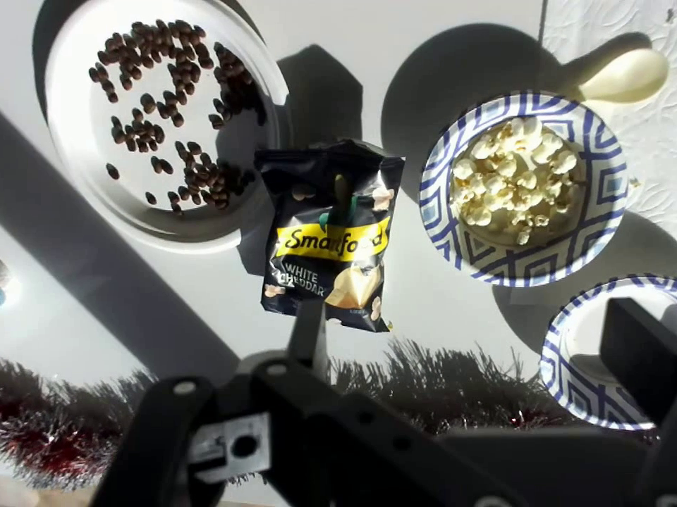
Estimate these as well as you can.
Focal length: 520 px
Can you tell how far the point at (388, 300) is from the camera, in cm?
The point at (388, 300) sits about 48.2 centimetres away.
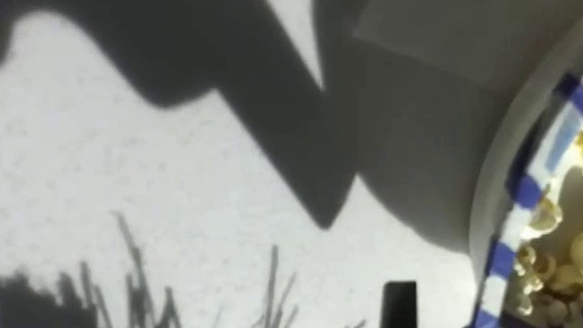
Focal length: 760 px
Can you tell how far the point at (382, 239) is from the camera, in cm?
The point at (382, 239) sits about 16.9 centimetres away.
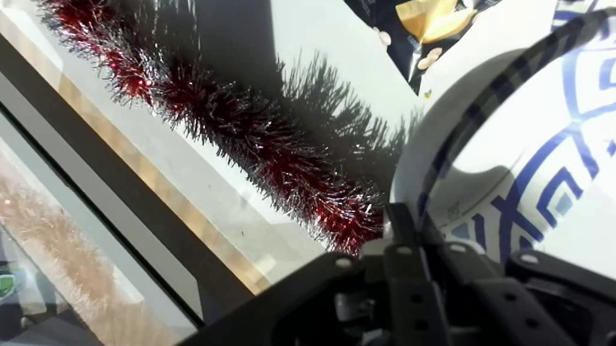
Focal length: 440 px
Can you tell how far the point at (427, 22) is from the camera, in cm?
The point at (427, 22) sits about 31.1 centimetres away.
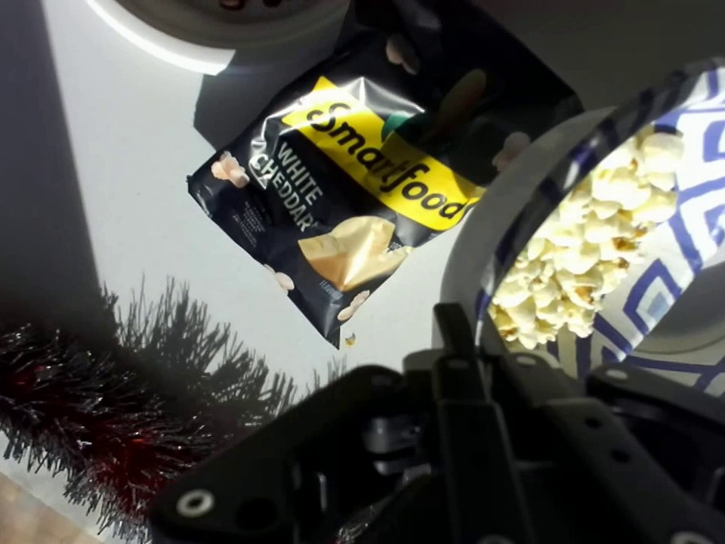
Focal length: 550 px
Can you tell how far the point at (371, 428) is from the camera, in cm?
The point at (371, 428) sits about 11.4 centimetres away.
